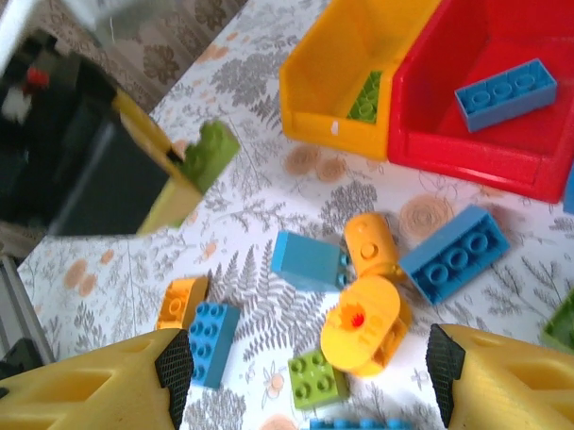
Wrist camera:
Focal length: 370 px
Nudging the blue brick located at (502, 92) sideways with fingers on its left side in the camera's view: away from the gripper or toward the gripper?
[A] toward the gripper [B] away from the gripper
[B] away from the gripper
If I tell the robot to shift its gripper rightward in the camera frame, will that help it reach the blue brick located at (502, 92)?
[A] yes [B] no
[A] yes
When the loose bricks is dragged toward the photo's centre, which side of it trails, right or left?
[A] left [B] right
[B] right
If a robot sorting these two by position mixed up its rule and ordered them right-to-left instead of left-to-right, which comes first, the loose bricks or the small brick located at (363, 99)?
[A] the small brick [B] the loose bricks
[B] the loose bricks
